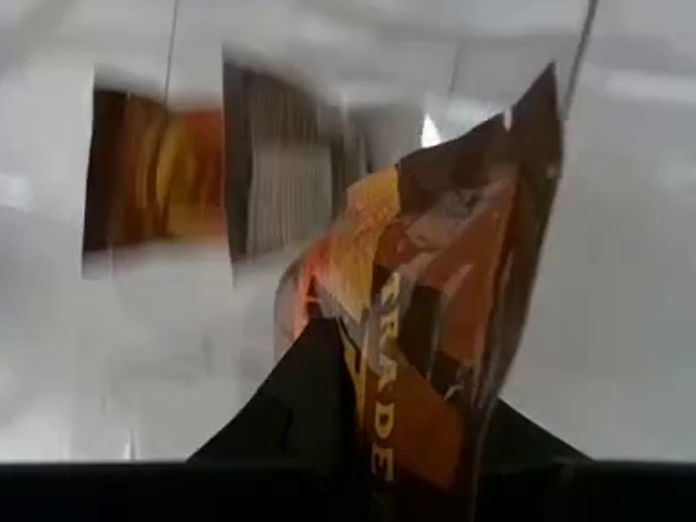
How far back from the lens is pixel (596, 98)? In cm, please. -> Estimated at 26.7cm.
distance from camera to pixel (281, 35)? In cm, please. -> Roughly 32.3cm.
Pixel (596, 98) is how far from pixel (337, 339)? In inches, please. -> My estimate is 8.8in.
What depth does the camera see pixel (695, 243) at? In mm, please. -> 262mm from the camera.
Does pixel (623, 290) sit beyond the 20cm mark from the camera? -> Yes
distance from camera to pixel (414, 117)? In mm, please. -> It's roughly 301mm from the lens.
